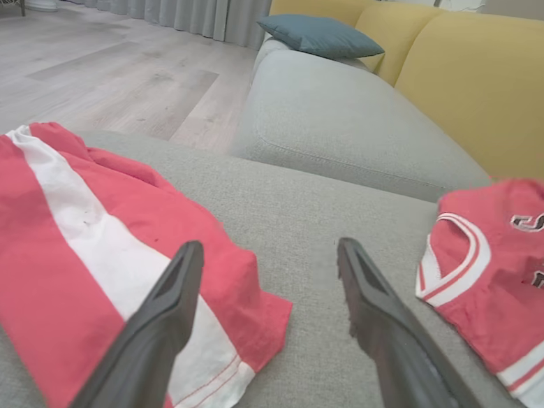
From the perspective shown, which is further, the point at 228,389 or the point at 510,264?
the point at 510,264

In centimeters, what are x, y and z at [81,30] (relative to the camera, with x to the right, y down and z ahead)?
(-135.0, -123.2, 241.5)

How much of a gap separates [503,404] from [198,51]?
2.988m

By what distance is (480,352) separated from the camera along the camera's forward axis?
22.8 centimetres

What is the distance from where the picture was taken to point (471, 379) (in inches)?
8.59

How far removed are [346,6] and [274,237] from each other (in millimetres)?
2697

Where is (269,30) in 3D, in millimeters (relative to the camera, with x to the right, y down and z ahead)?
(-10, -865, 1733)

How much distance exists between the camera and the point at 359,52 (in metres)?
1.660

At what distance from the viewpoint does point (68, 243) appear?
217 mm

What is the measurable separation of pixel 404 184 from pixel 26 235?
58.1cm

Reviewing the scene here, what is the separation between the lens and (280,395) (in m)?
0.184

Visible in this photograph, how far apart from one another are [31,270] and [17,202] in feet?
0.181

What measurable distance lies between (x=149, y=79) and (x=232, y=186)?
1.736 metres

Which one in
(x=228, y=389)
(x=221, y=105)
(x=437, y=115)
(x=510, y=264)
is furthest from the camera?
(x=221, y=105)

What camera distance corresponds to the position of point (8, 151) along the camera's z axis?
251 millimetres

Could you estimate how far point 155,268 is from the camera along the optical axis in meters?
0.187

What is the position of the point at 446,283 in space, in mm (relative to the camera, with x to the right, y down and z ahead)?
(139, 63, 269)

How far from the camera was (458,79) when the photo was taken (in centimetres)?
105.9

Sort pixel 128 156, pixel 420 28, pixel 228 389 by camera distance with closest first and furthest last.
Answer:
pixel 228 389
pixel 128 156
pixel 420 28

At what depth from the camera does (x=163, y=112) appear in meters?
1.493

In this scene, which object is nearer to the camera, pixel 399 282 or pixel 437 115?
pixel 399 282

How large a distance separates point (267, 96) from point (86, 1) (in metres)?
3.514

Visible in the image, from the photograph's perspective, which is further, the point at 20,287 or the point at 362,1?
the point at 362,1
